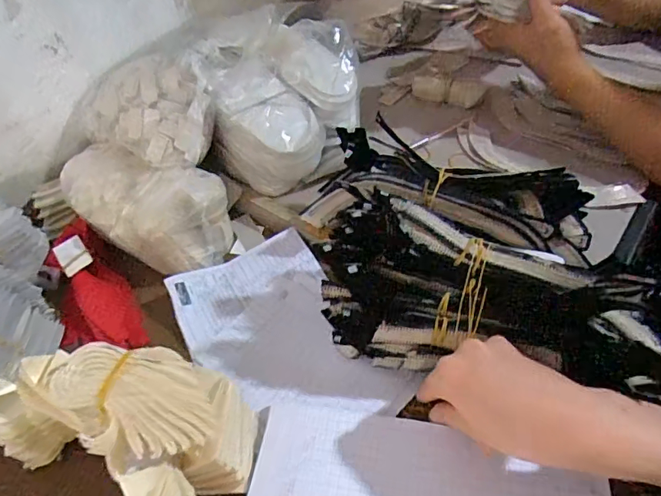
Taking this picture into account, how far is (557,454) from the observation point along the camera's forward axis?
0.292m

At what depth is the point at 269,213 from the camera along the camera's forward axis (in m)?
0.549

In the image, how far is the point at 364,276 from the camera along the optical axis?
392 millimetres

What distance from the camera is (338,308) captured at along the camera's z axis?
394 mm

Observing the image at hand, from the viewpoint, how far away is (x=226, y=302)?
1.583ft

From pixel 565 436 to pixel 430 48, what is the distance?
2.155 ft

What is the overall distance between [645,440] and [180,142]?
1.526 feet

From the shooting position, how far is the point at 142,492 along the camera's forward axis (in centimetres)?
29.9

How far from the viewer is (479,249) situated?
38.8 centimetres

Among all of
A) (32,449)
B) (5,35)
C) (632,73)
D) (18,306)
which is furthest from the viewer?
(632,73)

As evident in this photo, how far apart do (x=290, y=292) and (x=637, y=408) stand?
298mm

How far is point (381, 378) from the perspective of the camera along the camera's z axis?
423mm

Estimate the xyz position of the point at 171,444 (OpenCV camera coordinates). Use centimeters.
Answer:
(-9.9, 12.2, 30.8)

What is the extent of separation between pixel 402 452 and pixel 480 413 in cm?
8.4

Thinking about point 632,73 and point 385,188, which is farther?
point 632,73

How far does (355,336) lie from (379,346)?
0.022 meters

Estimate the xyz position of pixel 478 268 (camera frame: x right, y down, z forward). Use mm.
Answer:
(115, 16, 387)

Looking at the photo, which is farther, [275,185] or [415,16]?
[415,16]

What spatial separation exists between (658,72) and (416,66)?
0.350 m

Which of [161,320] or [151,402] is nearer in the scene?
[151,402]

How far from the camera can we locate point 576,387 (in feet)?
1.005

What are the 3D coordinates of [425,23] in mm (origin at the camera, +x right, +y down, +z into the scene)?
(145, -341, 752)

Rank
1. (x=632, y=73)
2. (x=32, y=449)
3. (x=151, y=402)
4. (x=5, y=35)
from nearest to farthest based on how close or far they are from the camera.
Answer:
(x=151, y=402)
(x=32, y=449)
(x=5, y=35)
(x=632, y=73)
